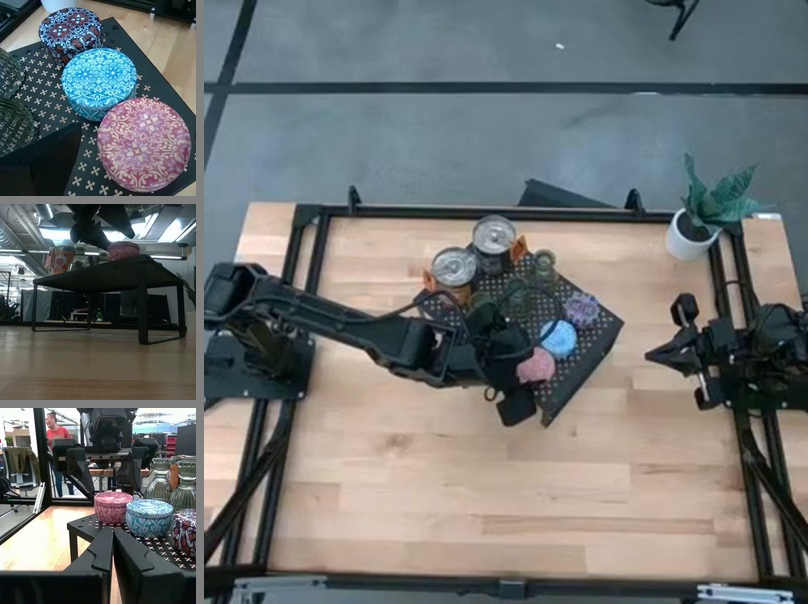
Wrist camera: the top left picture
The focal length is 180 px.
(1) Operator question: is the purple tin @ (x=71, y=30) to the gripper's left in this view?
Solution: Yes.
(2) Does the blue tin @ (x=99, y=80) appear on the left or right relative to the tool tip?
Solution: For the blue tin @ (x=99, y=80), it's left.
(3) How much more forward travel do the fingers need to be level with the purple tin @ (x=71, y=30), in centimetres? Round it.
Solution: 8 centimetres along the approach axis.
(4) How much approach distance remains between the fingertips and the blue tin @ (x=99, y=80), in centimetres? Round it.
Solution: Approx. 4 centimetres.
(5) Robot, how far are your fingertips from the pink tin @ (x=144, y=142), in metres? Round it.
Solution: About 0.01 metres from the pink tin @ (x=144, y=142).
